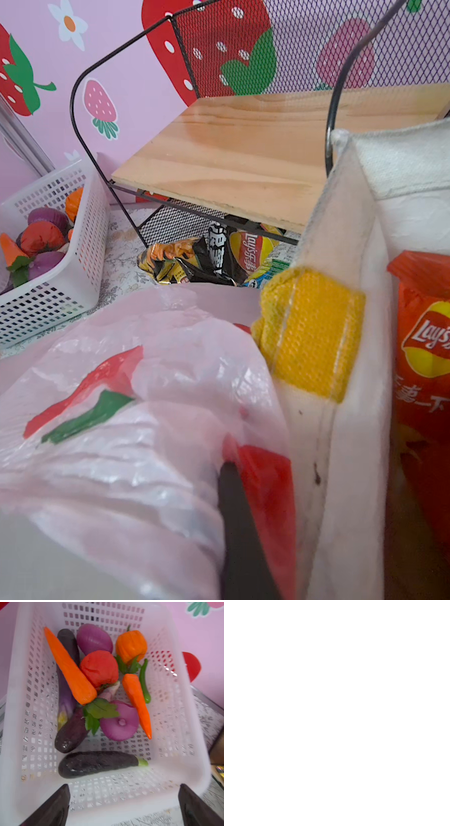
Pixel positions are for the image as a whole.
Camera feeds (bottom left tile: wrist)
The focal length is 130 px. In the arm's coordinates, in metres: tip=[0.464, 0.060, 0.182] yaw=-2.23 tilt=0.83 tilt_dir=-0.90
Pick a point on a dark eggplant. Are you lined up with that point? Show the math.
Dark eggplant: pixel (98, 763)
Spot straight below the gripper: (101, 775)
Gap right in the image ≈ -0.010 m
Gap up in the image ≈ 0.020 m
Image right, in the arm's axes = (cos(yaw), sin(yaw)) = (cos(-2.23), sin(-2.23)) = (-0.612, -0.790)
Image up, in the arm's axes = (-sin(yaw), cos(yaw)) = (0.790, -0.612)
Move = gap right * image right + gap up * image up = -0.010 * (-0.612, -0.790) + 0.020 * (0.790, -0.612) = (0.022, -0.004) m
Target = tip + move = (0.464, 0.060) + (0.022, -0.004) = (0.486, 0.056) m
Length of the move = sqrt(0.022^2 + (-0.004)^2) = 0.022 m
Lined up (within 0.02 m)? 0.022 >= 0.02, so no
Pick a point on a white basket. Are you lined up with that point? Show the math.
White basket: pixel (14, 698)
Spot straight below the gripper: (101, 775)
Gap right in the image ≈ -0.117 m
Gap up in the image ≈ 0.087 m
Image right, in the arm's axes = (cos(yaw), sin(yaw)) = (cos(-2.23), sin(-2.23)) = (-0.612, -0.790)
Image up, in the arm's axes = (-sin(yaw), cos(yaw)) = (0.790, -0.612)
Move = gap right * image right + gap up * image up = -0.117 * (-0.612, -0.790) + 0.087 * (0.790, -0.612) = (0.140, 0.039) m
Target = tip + move = (0.464, 0.060) + (0.140, 0.039) = (0.604, 0.099) m
Length of the move = sqrt(0.140^2 + 0.039^2) = 0.145 m
Lined up (within 0.02 m)? 0.145 >= 0.02, so no
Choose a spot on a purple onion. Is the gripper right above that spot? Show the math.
Purple onion: pixel (119, 725)
Spot straight below the gripper: (101, 775)
Gap right in the image ≈ 0.020 m
Gap up in the image ≈ 0.077 m
Image right, in the arm's axes = (cos(yaw), sin(yaw)) = (cos(-2.23), sin(-2.23)) = (-0.612, -0.790)
Image up, in the arm's axes = (-sin(yaw), cos(yaw)) = (0.790, -0.612)
Move = gap right * image right + gap up * image up = 0.020 * (-0.612, -0.790) + 0.077 * (0.790, -0.612) = (0.049, -0.063) m
Target = tip + move = (0.464, 0.060) + (0.049, -0.063) = (0.513, -0.003) m
Length of the move = sqrt(0.049^2 + (-0.063)^2) = 0.080 m
Lined up (within 0.02 m)? 0.080 >= 0.02, so no
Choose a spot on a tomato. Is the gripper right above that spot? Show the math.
Tomato: pixel (100, 667)
Spot straight below the gripper: (101, 775)
Gap right in the image ≈ -0.021 m
Gap up in the image ≈ 0.169 m
Image right, in the arm's axes = (cos(yaw), sin(yaw)) = (cos(-2.23), sin(-2.23)) = (-0.612, -0.790)
Image up, in the arm's axes = (-sin(yaw), cos(yaw)) = (0.790, -0.612)
Move = gap right * image right + gap up * image up = -0.021 * (-0.612, -0.790) + 0.169 * (0.790, -0.612) = (0.146, -0.087) m
Target = tip + move = (0.464, 0.060) + (0.146, -0.087) = (0.610, -0.027) m
Length of the move = sqrt(0.146^2 + (-0.087)^2) = 0.170 m
Lined up (within 0.02 m)? 0.170 >= 0.02, so no
